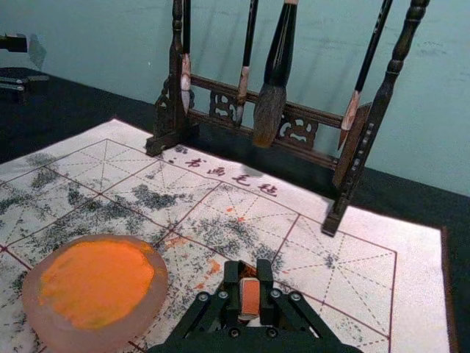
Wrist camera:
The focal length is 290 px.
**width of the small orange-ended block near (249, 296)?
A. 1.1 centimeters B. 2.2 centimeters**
A

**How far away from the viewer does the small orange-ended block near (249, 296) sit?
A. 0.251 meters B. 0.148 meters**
B

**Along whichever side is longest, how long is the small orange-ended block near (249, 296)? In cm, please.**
2.1 centimeters

